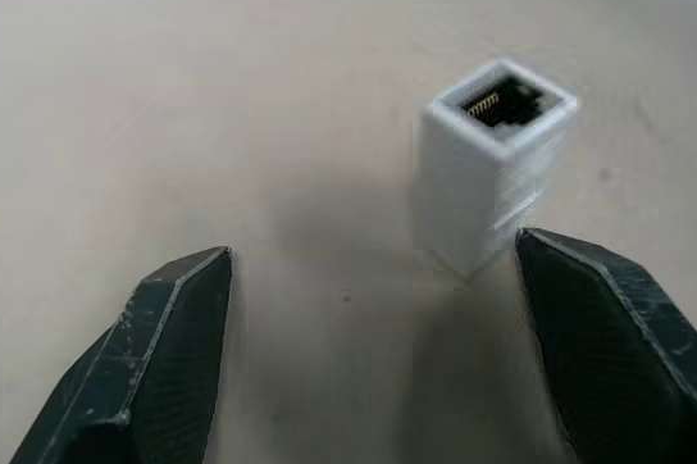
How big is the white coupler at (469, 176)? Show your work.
Real size ≈ 3.8 cm
Opposite edges: (431, 250), (527, 68)
Apparent size = √((527 − 431)² + (250 − 68)²) = 206 px
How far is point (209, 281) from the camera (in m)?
0.08
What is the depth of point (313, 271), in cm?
10.5
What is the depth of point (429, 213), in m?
0.10
